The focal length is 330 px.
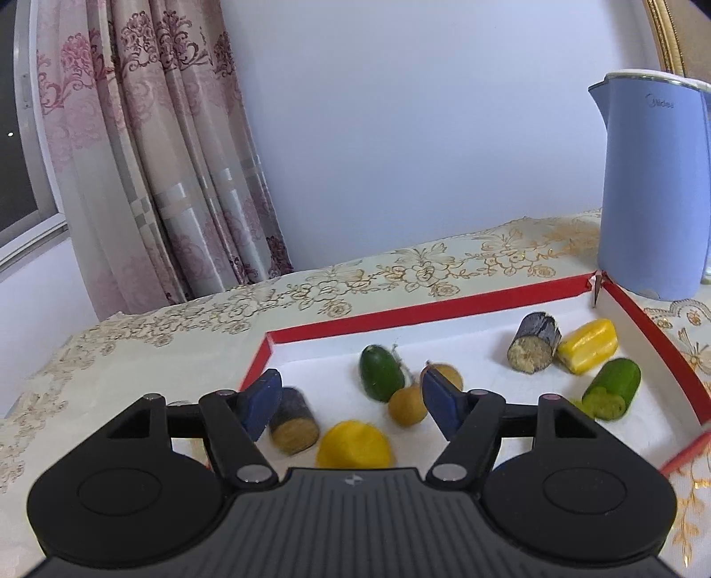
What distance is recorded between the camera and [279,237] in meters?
1.189

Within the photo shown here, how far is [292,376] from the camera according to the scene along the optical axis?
279 millimetres

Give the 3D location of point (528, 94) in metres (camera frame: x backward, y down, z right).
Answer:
(-0.683, -0.540, 0.472)

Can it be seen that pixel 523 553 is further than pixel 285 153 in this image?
No

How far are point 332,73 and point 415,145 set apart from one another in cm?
34.5

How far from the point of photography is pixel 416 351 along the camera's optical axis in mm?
271

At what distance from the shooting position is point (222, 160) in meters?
0.854

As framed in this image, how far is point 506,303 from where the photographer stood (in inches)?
10.38

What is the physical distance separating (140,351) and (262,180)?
0.870 meters

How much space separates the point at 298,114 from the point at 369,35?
0.350 m

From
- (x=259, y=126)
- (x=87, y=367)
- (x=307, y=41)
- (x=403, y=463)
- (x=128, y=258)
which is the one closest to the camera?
(x=403, y=463)

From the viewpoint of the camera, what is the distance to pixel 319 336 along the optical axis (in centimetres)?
29.1

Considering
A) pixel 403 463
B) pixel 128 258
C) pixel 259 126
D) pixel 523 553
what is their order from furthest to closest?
1. pixel 259 126
2. pixel 128 258
3. pixel 403 463
4. pixel 523 553

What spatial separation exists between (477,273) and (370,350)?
0.664 feet

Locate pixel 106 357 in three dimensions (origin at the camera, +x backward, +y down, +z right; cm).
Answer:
(-38.2, 9.1, -36.1)

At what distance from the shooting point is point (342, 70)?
833mm

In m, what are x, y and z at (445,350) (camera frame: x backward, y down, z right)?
(-0.263, 0.045, 0.076)

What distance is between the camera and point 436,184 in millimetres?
938

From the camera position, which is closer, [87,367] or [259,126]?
[87,367]

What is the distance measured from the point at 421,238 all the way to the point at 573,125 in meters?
0.606

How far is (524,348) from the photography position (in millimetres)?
212

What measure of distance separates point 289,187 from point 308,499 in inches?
45.67

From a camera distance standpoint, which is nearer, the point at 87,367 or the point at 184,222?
the point at 87,367
